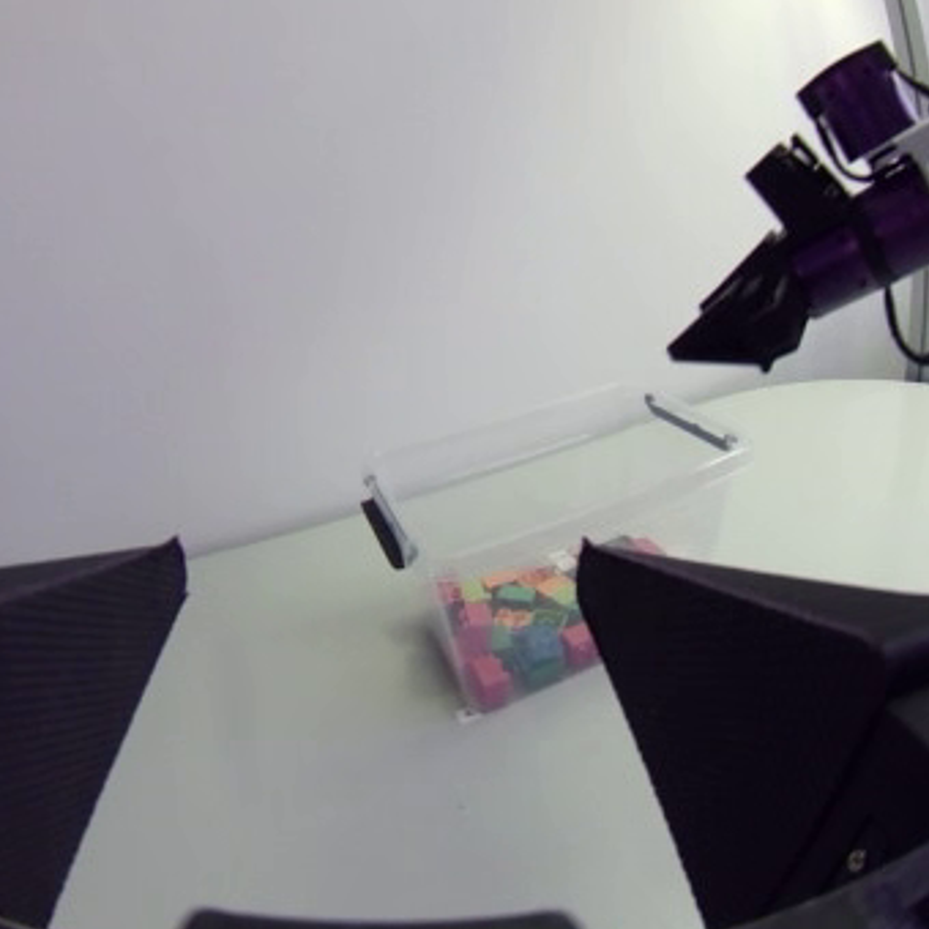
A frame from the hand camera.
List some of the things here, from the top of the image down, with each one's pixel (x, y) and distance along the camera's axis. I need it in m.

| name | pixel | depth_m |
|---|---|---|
| clear plastic box | [493, 520] | 0.563 |
| colorful toy block | [471, 621] | 0.406 |
| colorful toy block | [577, 646] | 0.445 |
| colorful toy block | [536, 646] | 0.429 |
| colorful toy block | [487, 678] | 0.433 |

